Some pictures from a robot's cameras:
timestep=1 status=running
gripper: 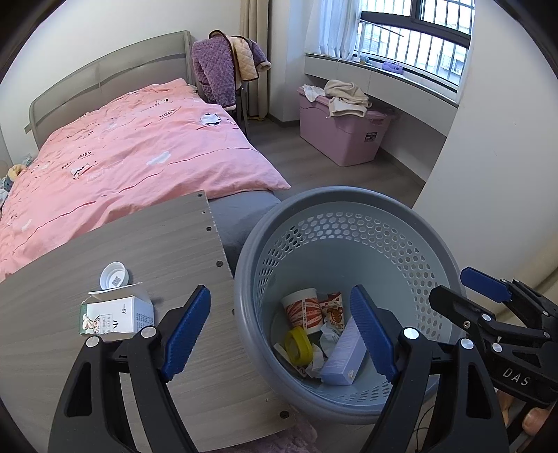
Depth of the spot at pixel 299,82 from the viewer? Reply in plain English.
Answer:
It's about 156.1 centimeters away.
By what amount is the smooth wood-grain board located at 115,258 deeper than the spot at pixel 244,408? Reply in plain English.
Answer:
Roughly 8.3 centimeters.
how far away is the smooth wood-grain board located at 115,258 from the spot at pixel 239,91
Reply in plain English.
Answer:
158.8 centimeters or so.
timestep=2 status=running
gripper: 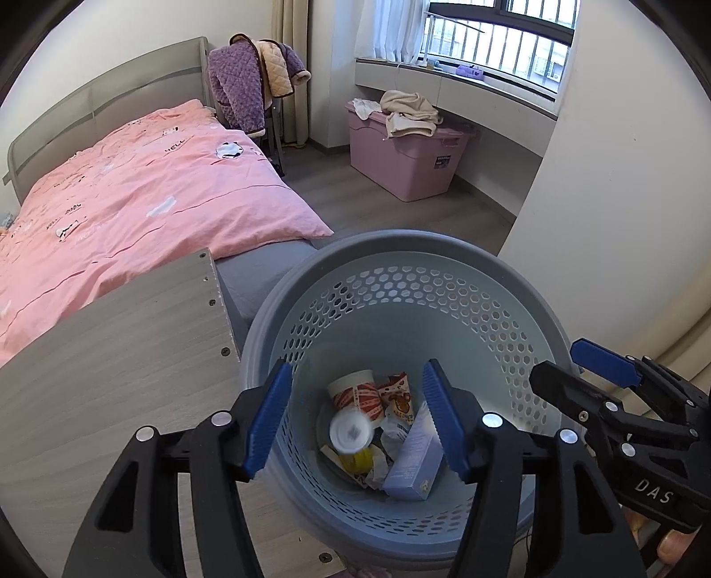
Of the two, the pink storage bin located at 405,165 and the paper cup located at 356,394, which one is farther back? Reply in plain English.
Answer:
The pink storage bin is the farther one.
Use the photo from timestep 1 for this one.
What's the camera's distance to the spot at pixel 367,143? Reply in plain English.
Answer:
Roughly 135.7 centimeters.
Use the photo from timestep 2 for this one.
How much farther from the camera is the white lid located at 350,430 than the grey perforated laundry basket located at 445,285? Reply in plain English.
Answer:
It's 4.5 centimeters deeper.
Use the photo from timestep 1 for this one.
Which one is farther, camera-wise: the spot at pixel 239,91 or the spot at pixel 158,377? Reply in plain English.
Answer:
It's the spot at pixel 239,91.
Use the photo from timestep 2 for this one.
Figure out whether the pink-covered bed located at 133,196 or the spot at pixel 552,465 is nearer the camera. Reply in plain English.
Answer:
The spot at pixel 552,465 is nearer.
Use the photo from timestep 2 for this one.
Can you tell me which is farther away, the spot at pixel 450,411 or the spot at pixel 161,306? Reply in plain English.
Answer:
That would be the spot at pixel 161,306.
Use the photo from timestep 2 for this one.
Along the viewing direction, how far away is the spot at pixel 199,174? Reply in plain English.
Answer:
The spot at pixel 199,174 sits about 54.8 centimeters away.
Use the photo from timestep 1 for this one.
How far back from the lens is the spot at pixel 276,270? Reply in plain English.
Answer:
The spot at pixel 276,270 sits about 28.9 centimeters away.
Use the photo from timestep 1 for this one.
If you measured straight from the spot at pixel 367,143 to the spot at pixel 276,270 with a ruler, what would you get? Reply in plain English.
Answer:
144.4 centimeters or so.
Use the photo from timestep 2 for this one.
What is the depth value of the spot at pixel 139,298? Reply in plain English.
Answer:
21.5 centimeters, roughly.
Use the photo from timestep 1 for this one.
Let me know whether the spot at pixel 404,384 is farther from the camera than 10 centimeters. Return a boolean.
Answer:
false
